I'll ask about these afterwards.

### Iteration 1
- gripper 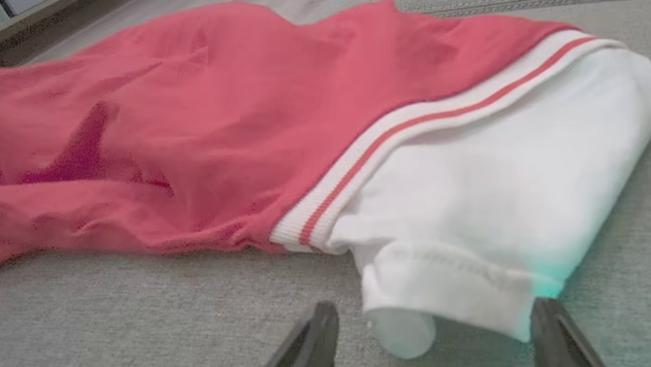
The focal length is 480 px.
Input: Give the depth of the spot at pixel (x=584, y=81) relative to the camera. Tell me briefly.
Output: Roughly 16.2 centimetres from the viewpoint.
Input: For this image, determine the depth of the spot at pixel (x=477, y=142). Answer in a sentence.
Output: I'd estimate 15.4 centimetres.
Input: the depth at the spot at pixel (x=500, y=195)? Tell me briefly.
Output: Roughly 13.1 centimetres from the viewpoint.

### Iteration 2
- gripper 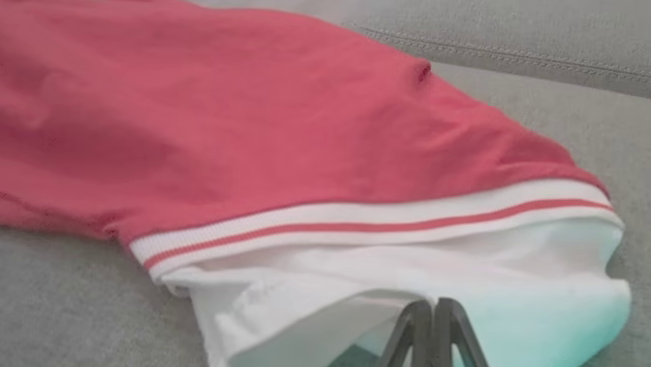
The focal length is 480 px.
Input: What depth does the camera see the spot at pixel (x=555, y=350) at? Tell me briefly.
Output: Looks like 11.0 centimetres.

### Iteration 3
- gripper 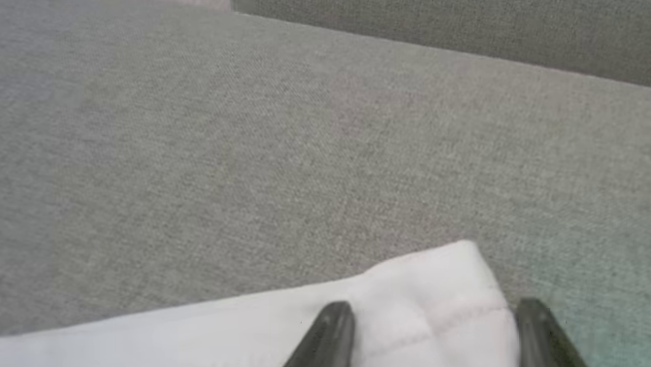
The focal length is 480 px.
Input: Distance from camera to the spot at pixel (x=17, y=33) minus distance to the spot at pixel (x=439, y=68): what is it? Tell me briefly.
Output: Roughly 4.1 centimetres.
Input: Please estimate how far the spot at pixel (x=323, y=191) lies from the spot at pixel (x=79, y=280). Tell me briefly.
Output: Roughly 5.8 centimetres.
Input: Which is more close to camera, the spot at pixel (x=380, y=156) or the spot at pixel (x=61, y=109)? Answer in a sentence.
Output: The spot at pixel (x=380, y=156) is in front.
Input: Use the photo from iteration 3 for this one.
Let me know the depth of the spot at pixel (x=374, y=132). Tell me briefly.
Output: 13.0 centimetres, roughly.
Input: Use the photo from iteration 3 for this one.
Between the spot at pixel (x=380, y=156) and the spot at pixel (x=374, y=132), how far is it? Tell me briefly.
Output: About 0.8 centimetres apart.
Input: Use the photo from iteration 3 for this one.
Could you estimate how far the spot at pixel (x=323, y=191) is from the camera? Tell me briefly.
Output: Around 12.2 centimetres.
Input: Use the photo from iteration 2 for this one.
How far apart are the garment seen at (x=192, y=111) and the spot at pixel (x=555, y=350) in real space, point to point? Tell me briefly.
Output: Looks like 16.4 centimetres.
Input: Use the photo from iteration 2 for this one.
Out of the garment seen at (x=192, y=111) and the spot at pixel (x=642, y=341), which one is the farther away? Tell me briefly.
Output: Probably the garment seen at (x=192, y=111).
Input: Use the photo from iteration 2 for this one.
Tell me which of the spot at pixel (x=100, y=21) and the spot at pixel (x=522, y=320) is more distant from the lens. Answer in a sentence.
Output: I think the spot at pixel (x=100, y=21).
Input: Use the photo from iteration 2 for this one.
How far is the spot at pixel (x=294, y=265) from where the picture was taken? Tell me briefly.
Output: 14.1 centimetres or so.
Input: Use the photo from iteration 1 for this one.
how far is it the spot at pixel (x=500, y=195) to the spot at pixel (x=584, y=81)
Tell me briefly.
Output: Close to 6.4 centimetres.
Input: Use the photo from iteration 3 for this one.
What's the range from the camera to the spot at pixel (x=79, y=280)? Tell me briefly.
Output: About 11.8 centimetres from the camera.
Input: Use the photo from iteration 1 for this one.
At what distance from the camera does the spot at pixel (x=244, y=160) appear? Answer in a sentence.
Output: Its depth is about 17.0 centimetres.
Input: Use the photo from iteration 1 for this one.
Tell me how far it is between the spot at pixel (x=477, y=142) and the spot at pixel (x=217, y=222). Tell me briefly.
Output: roughly 8.8 centimetres
